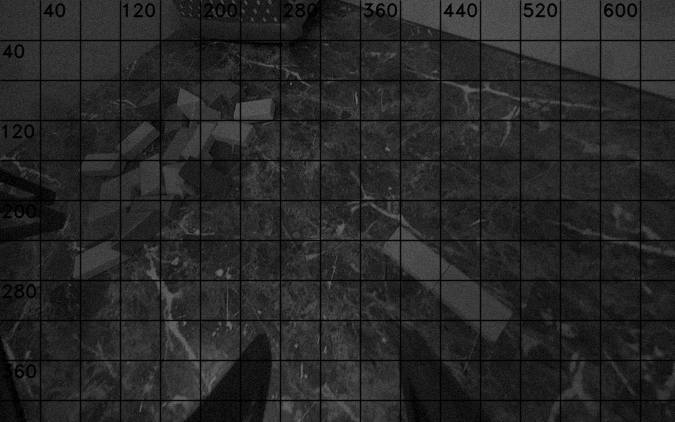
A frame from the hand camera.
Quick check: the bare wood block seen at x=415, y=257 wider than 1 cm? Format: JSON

{"estimate": true}

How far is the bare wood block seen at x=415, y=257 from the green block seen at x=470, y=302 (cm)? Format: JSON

{"estimate_cm": 5.9}

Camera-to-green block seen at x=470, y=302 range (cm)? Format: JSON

{"estimate_cm": 21.3}

